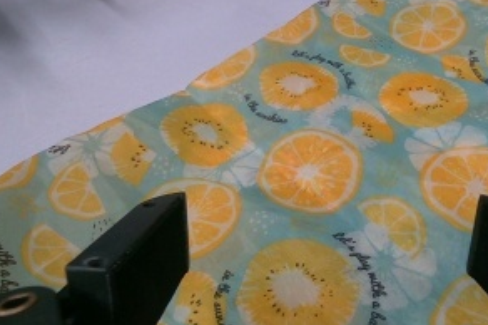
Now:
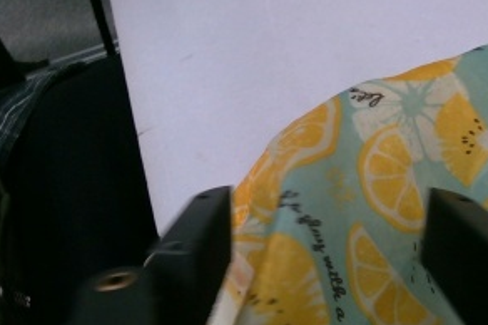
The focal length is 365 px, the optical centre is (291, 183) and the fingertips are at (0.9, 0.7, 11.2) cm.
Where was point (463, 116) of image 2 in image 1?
[131, 145]
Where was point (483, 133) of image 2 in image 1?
[146, 152]
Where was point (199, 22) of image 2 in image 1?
out of view
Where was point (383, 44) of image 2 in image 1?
[107, 116]
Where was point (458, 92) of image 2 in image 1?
[126, 132]
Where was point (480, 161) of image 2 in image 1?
[145, 169]
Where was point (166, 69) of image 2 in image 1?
out of view
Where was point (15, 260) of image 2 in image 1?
out of view
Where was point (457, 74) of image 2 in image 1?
[125, 122]
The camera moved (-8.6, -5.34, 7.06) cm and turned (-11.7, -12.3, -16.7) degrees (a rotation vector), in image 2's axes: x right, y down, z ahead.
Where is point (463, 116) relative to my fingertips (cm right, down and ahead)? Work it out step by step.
In image 1: (131, 145)
Lens distortion: small
Corrected for the turn = (131, 145) rotated by (11.7, 12.3, 16.7) degrees = (239, 39)
Shift in x = 239 - 463 = -224 px
Pixels from centre = 239 - 291 = -52 px
Depth = (focal length * move right - pixels from centre * move ahead) / shift = (365 * (-8.6) - (-52) * 7.06) / (-224) = (-3139 - (-367.12)) / (-224) = -2771.88 / (-224) = 12.4 cm
Right of the camera = (x - centre x) * depth / focal length = (463 - 291) * 12.4 / 365 = 5.8 cm
Down from the camera = (y - centre y) * depth / focal length = (116 - 183) * 12.4 / 365 = -2.3 cm
Offset = (right, down, depth) - fingertips = (5.8, -2.3, 12.4) - (0.9, 0.7, 11.2) = (4.9, -3.0, 1.2) cm
Is that point where the fingertips would close? no
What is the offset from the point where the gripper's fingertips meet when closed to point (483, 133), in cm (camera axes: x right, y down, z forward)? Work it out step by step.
In image 1: (146, 152)
Lens distortion: small
Corrected for the turn = (146, 152) rotated by (11.7, 12.3, 16.7) degrees = (251, 50)
Shift in x = 251 - 483 = -232 px
Pixels from centre = 251 - 291 = -40 px
Depth = (focal length * move right - pixels from centre * move ahead) / shift = (365 * (-8.6) - (-40) * 7.06) / (-232) = (-3139 - (-282.4)) / (-232) = -2856.6 / (-232) = 12.3 cm
Right of the camera = (x - centre x) * depth / focal length = (483 - 291) * 12.3 / 365 = 6.5 cm
Down from the camera = (y - centre y) * depth / focal length = (133 - 183) * 12.3 / 365 = -1.7 cm
Offset = (right, down, depth) - fingertips = (6.5, -1.7, 12.3) - (0.9, 0.7, 11.2) = (5.6, -2.4, 1.1) cm
Is that point where the fingertips would close? no
